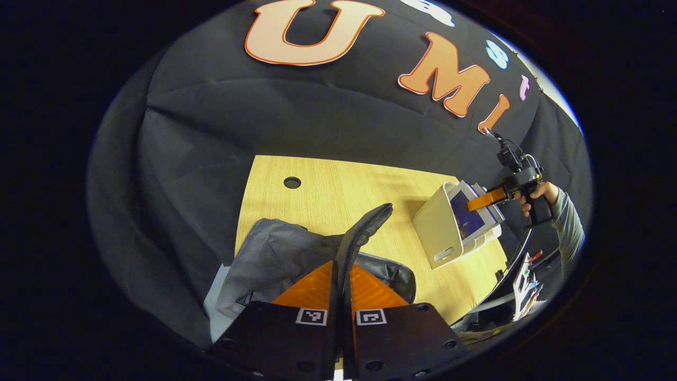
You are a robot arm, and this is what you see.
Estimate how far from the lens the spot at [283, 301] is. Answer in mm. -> Approximately 77 mm.
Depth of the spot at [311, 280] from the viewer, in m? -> Approximately 0.104 m.
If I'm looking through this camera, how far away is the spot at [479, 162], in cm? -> Approximately 84.3 cm.
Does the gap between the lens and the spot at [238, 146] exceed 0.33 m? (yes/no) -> Yes.
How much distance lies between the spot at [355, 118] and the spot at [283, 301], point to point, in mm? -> Approximately 579 mm.
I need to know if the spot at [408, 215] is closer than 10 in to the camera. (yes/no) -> No.
